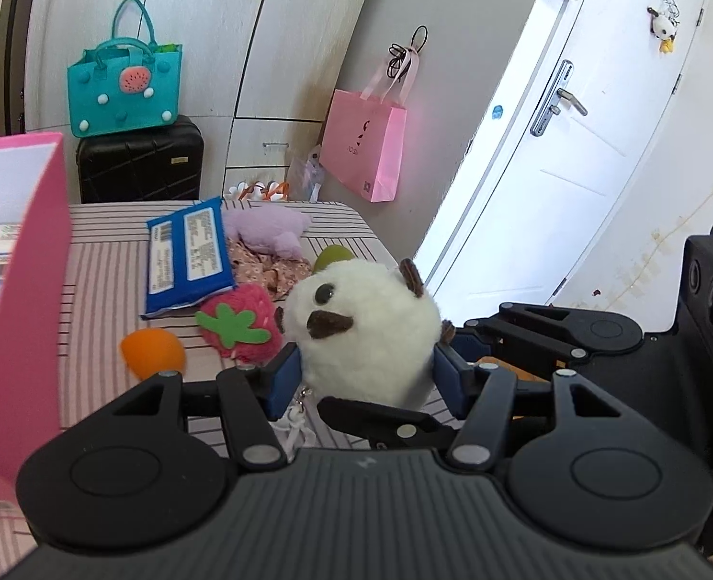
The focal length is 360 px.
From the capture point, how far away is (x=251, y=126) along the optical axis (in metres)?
1.07

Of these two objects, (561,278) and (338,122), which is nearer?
(338,122)

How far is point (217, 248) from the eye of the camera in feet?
0.96

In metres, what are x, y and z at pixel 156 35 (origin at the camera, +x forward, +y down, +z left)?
(0.676, -0.684, 0.559)

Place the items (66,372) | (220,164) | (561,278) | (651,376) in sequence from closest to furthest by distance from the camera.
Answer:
1. (651,376)
2. (66,372)
3. (220,164)
4. (561,278)

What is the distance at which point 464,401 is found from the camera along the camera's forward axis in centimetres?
10.4

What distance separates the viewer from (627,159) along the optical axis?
99.9cm

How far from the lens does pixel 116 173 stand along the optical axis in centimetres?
71.2

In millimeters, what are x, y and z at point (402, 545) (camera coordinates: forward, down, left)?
(40, 35, -6)

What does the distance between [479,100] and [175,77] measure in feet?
2.38

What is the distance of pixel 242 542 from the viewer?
0.04 metres

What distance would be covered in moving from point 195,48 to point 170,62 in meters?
0.20

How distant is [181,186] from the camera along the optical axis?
860 mm

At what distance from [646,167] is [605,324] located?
150.3 centimetres

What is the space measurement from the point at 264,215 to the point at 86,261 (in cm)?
18.6

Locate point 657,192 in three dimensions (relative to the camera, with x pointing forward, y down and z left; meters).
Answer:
(1.040, -0.379, -1.239)

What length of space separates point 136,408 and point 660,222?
65.06 inches

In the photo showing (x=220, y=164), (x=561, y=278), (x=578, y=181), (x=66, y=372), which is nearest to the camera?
(x=66, y=372)

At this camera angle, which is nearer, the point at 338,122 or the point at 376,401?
the point at 376,401

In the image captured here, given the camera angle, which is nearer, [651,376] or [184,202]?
[651,376]

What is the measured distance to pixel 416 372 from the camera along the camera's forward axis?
137 mm

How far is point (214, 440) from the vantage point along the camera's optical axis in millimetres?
209

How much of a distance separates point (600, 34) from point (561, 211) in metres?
0.62
